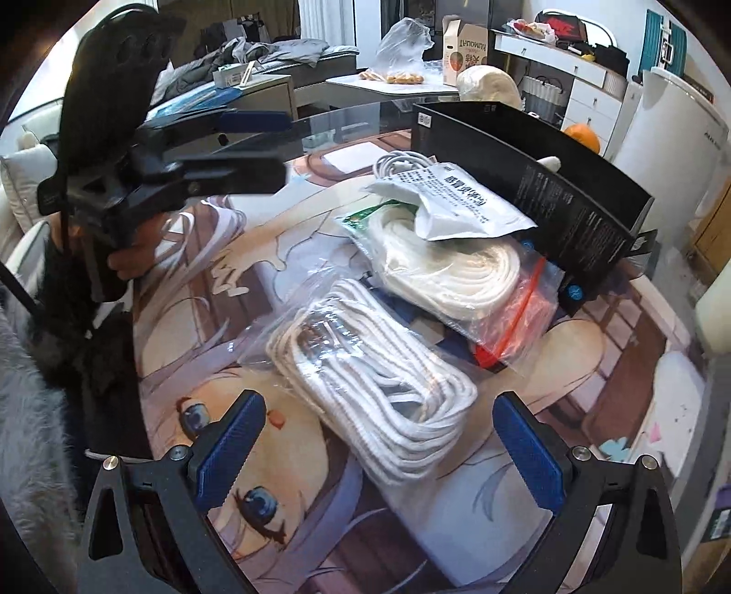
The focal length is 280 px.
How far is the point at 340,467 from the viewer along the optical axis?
0.366ft

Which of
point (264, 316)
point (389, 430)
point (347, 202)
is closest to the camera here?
point (389, 430)

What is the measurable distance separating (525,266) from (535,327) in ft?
0.122

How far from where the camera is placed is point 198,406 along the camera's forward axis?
0.123 metres

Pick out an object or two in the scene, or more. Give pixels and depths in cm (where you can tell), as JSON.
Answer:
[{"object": "mat", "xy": [480, 493], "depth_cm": 10.3}, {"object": "bagged rope", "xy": [370, 365]}, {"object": "white sachet", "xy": [462, 205], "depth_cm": 13.9}]

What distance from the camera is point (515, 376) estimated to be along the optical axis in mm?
134

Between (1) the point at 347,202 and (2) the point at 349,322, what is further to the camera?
(1) the point at 347,202

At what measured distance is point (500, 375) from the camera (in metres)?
0.134

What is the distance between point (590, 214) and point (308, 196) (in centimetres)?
20.8

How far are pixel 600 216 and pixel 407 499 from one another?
16.7 centimetres

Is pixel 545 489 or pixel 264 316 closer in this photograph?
pixel 545 489

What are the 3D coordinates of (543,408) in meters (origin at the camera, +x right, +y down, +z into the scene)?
(0.086, 0.048, 0.123)

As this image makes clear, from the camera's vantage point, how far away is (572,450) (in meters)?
0.063

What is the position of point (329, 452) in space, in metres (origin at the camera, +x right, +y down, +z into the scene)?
(-0.022, 0.062, 0.115)

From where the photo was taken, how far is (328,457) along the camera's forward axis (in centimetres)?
11.4

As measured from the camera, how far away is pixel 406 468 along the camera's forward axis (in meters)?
0.098

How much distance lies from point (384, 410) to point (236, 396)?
0.079m

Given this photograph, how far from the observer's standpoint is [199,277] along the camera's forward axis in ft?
0.563
